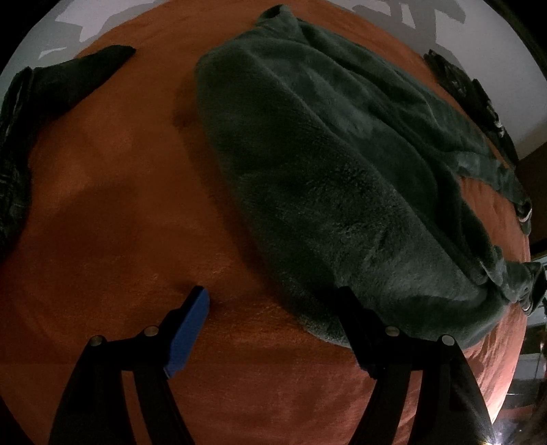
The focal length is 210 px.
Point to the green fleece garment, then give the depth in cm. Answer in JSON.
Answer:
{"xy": [341, 171], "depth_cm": 11.2}

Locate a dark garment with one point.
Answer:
[68,78]

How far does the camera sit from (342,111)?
14.5 cm

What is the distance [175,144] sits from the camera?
13.2 cm

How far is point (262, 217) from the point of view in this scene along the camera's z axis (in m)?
0.122

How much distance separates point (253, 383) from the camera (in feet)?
0.380

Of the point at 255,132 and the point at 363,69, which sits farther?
the point at 363,69

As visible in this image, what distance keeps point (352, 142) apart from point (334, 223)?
0.075m

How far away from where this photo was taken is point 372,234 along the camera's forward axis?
0.115m

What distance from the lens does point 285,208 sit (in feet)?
0.386

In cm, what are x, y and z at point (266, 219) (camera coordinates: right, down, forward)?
(-0.4, -0.7, 12.1)

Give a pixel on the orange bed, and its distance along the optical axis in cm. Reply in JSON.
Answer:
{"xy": [120, 205], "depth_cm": 11.8}

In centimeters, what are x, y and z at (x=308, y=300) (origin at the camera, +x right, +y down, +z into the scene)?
(2.1, 4.1, 11.9)

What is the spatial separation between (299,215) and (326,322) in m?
0.066

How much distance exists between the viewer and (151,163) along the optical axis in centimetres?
12.7

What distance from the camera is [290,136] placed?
0.114 meters

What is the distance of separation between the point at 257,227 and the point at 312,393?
0.129m

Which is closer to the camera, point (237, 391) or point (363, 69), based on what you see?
point (237, 391)
